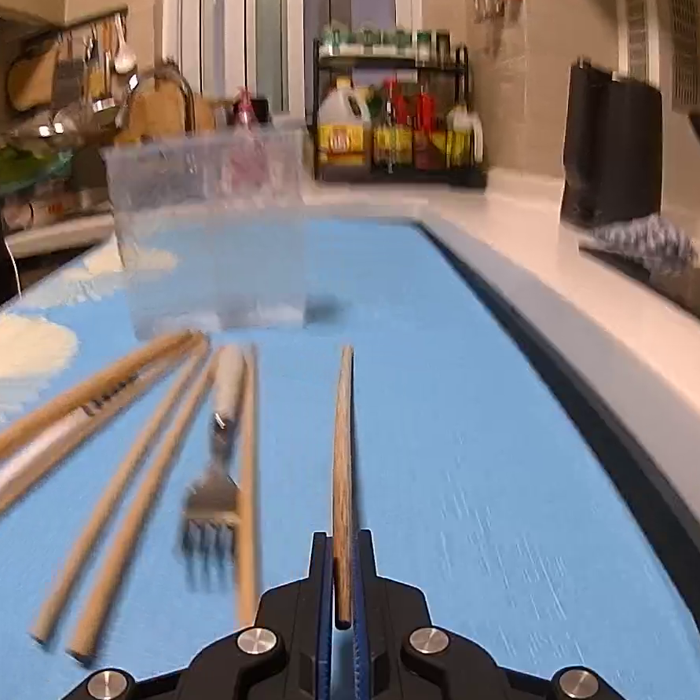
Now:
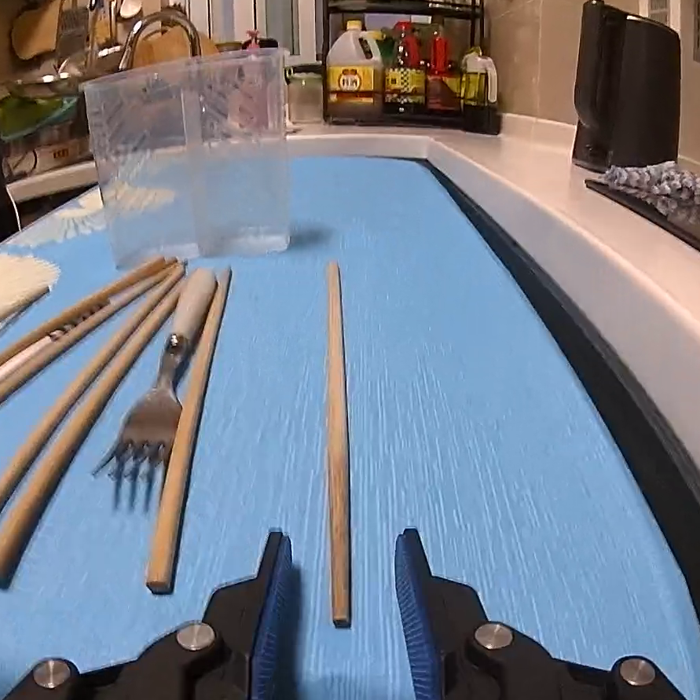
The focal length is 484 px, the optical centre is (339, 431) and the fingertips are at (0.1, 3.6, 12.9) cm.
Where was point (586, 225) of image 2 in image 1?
[577, 291]
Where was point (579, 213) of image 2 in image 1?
[569, 278]
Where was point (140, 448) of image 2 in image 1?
[205, 528]
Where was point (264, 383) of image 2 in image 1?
[309, 466]
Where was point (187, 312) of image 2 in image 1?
[226, 392]
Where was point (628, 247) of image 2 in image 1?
[616, 313]
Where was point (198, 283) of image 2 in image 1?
[230, 361]
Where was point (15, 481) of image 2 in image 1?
[83, 559]
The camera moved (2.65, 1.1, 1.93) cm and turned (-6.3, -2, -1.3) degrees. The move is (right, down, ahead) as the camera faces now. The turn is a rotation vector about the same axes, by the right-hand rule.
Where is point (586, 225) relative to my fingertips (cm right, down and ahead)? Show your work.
In image 1: (577, 291)
Lens distortion: too large to triangulate
Depth ~ 22.9 cm
Right of the camera ~ 13.9 cm
Down from the camera ~ -11.6 cm
From the fingertips = (right, down, depth) - fingertips = (13.9, -11.6, 22.9) - (0.1, 3.6, 12.9) = (13.8, -15.2, 10.0) cm
Between the fingers? no
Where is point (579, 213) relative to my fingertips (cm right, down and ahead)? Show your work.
In image 1: (569, 278)
Lens distortion: too large to triangulate
Depth ~ 25.5 cm
Right of the camera ~ 15.1 cm
Down from the camera ~ -13.7 cm
From the fingertips = (right, down, depth) - fingertips = (15.1, -13.7, 25.5) - (0.1, 3.6, 12.9) = (15.0, -17.3, 12.6) cm
Between the fingers? no
